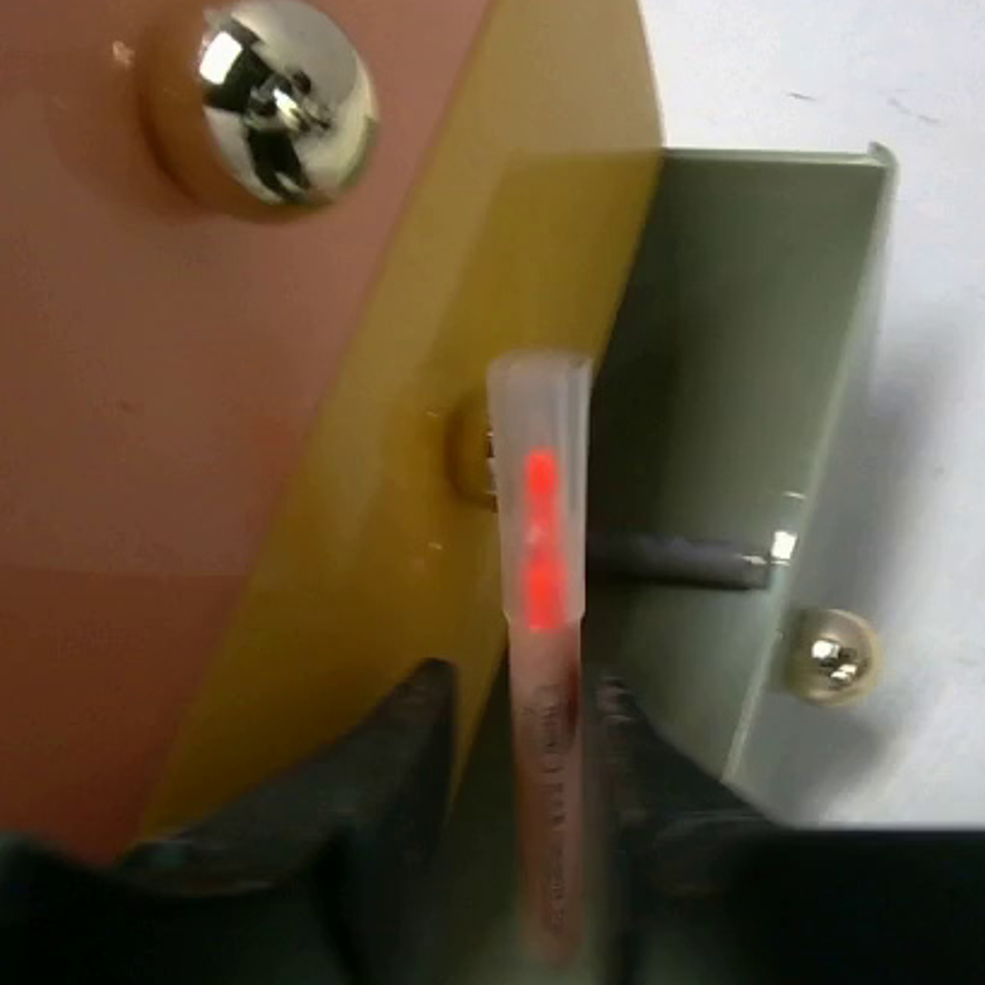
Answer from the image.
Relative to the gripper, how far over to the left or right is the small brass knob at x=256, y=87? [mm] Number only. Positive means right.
-24
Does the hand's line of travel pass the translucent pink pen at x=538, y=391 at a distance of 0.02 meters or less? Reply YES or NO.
NO.
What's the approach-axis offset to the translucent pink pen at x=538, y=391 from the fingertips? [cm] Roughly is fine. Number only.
2
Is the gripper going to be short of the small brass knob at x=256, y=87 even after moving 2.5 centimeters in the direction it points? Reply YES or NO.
NO.
